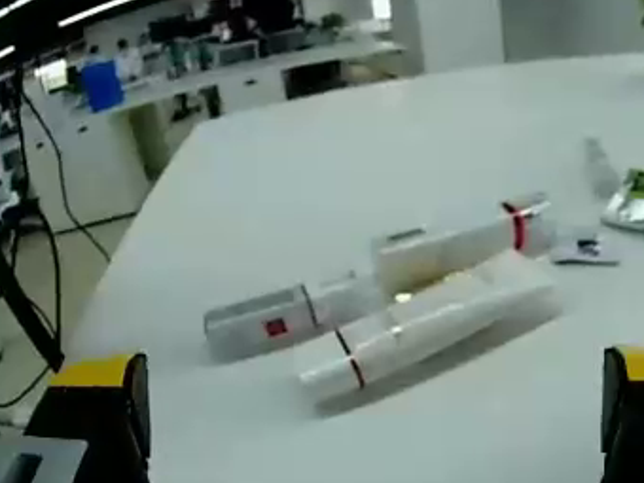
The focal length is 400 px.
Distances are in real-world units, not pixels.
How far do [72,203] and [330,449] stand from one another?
2.823 metres

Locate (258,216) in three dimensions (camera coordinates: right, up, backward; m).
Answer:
(-0.077, 0.029, -0.485)

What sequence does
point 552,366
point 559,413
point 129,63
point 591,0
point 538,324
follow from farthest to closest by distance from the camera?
point 129,63 > point 591,0 > point 538,324 > point 552,366 > point 559,413

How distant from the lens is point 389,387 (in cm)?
23.9

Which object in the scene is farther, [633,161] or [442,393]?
[633,161]

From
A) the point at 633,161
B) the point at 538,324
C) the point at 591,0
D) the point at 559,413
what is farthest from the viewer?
the point at 591,0

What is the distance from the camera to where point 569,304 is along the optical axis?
0.253 m

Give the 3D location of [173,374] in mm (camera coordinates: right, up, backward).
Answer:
(-114, -103, -281)

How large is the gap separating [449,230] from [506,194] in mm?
147

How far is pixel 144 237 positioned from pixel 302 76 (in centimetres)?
296.2

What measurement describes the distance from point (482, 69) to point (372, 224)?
95.5cm

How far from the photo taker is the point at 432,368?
24.3 cm

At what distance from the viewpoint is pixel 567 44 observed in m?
2.300

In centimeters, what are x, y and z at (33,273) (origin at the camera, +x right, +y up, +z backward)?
(-178.8, -26.8, -200.9)

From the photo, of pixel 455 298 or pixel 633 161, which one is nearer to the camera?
pixel 455 298

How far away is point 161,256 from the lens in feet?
1.460

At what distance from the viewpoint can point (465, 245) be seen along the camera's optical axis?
307 millimetres

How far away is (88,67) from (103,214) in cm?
102.2

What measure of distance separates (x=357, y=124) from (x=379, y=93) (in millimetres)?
272

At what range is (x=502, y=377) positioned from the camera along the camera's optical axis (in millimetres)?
221

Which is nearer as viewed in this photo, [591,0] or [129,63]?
[591,0]

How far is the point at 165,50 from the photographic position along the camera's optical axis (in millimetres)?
4132

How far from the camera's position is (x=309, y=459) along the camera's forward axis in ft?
0.675
